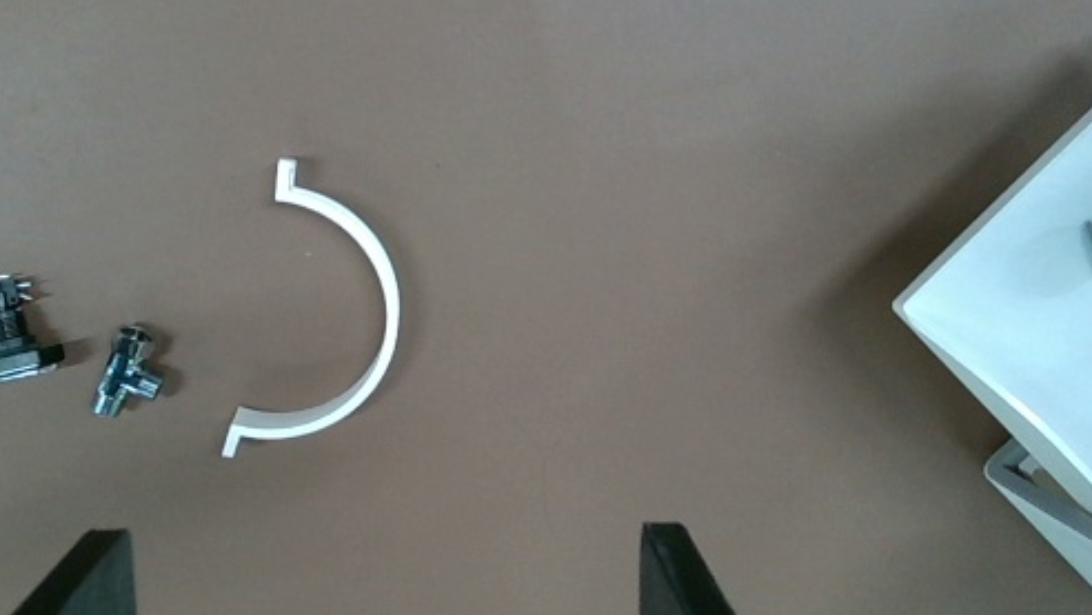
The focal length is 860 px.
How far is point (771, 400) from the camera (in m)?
0.57
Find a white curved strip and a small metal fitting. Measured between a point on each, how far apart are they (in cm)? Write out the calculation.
White curved strip: pixel (249, 422), depth: about 55.5 cm
Small metal fitting: pixel (125, 378), depth: about 54.9 cm
Gap across the image: about 8.4 cm
Depth gap = 55.5 - 54.9 = 0.6 cm
Straight-line distance = sqrt(gap across the image^2 + depth gap^2) = sqrt(8.4^2 + 0.6^2) = 8.4 cm
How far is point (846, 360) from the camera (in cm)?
57.1
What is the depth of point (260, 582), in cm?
58.2
